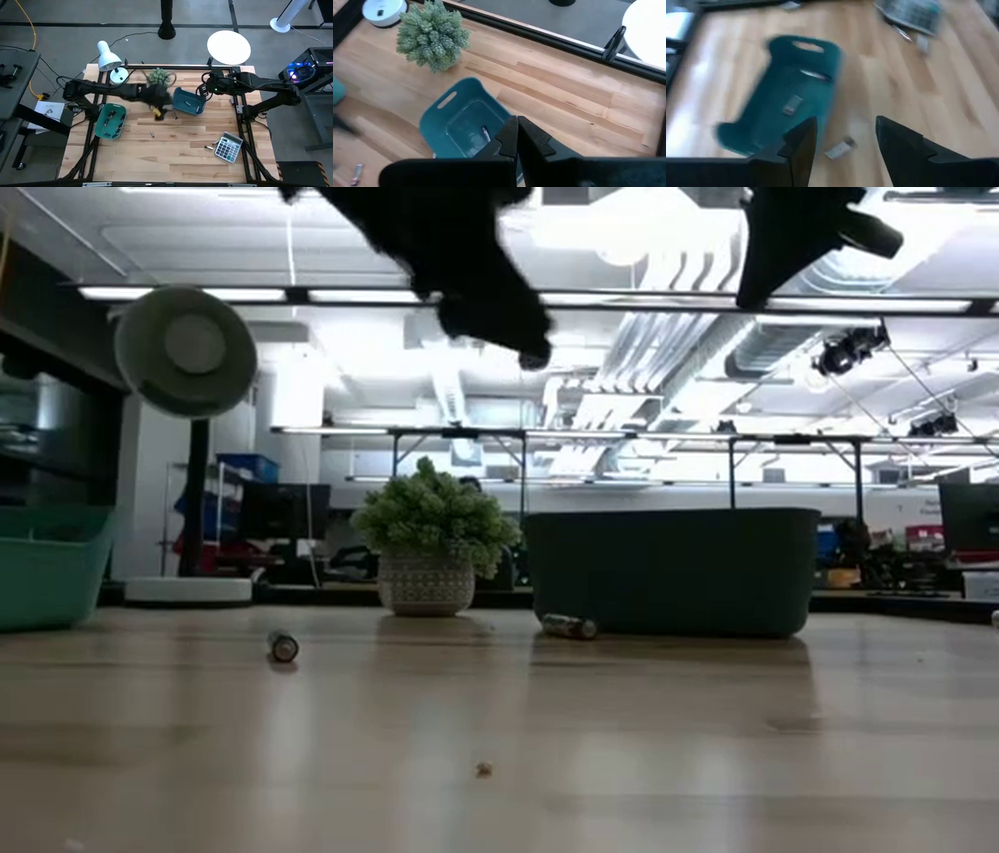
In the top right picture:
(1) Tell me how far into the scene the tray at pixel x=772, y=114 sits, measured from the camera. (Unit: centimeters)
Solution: 31.3 centimeters
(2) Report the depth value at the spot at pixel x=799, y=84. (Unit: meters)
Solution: 0.340 meters
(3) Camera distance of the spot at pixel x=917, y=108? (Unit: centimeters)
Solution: 30.4 centimeters
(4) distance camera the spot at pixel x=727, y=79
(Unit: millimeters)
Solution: 357 millimeters
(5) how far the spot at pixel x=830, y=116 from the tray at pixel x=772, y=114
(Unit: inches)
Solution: 4.2 inches
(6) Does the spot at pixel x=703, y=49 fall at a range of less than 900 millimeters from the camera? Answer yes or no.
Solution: yes
